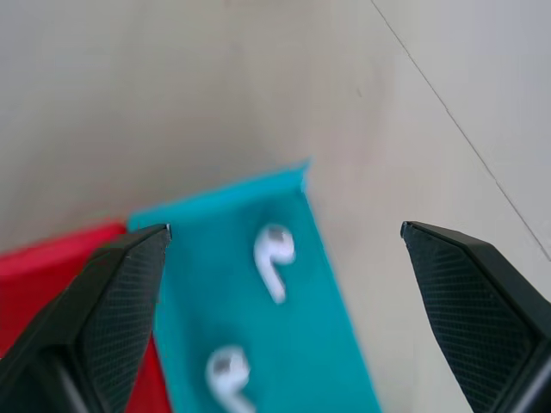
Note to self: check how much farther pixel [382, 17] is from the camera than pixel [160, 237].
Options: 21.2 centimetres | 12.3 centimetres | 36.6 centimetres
12.3 centimetres
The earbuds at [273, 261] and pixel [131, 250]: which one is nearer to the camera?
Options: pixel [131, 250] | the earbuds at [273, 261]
pixel [131, 250]
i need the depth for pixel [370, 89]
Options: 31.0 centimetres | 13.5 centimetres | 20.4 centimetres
20.4 centimetres
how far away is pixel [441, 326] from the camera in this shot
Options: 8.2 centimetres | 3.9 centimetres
8.2 centimetres
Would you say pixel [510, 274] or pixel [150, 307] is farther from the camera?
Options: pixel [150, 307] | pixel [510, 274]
pixel [150, 307]
